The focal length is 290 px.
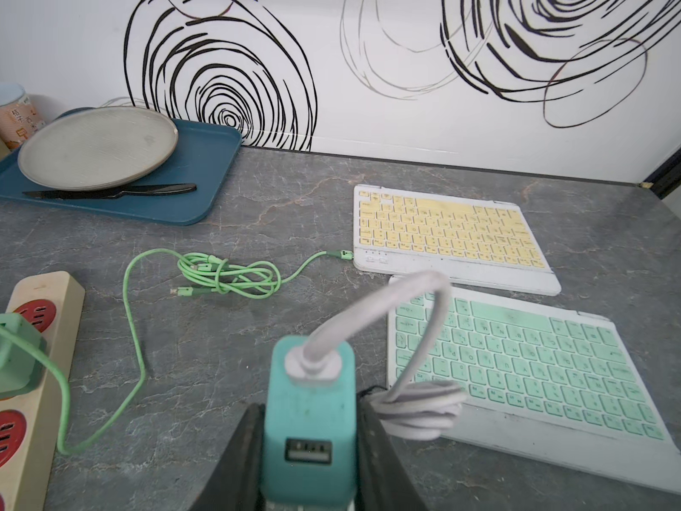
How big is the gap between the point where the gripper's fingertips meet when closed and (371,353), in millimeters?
198

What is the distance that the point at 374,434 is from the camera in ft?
0.259

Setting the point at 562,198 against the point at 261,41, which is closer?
the point at 261,41

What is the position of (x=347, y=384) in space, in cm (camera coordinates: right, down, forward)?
(0.2, 3.4, 8.2)

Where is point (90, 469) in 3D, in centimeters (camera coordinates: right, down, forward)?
(-18.6, 14.9, 19.2)

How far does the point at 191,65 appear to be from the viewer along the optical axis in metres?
0.421

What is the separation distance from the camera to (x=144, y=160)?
0.382 m

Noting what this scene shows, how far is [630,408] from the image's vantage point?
0.293 metres

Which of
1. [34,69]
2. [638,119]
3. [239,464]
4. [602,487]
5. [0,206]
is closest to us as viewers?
[239,464]

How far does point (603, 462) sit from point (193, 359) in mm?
357

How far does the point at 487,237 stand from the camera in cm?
40.4

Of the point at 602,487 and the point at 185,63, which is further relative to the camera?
the point at 185,63

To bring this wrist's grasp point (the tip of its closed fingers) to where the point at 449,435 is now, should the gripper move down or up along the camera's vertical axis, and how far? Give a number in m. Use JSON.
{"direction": "down", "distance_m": 0.089}

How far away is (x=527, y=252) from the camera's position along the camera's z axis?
39.8 centimetres

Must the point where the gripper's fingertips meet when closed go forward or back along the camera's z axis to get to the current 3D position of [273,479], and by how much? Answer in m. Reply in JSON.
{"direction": "back", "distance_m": 0.023}

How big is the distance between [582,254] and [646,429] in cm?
20.1

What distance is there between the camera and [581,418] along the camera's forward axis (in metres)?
0.279

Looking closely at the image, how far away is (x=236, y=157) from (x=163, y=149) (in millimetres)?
104

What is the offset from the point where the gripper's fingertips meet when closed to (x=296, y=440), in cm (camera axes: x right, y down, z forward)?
(-0.2, -0.5, -2.0)

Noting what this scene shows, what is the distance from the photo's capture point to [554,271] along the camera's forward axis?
0.390 metres

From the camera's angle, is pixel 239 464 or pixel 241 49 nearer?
pixel 239 464

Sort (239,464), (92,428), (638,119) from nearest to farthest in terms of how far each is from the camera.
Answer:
(239,464), (92,428), (638,119)

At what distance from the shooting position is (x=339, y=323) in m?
0.076

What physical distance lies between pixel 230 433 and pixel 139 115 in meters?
0.473

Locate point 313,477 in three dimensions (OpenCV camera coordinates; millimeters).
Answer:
(-7, 53, 73)

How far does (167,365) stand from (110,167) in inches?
11.72

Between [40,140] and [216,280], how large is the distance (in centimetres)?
36.7
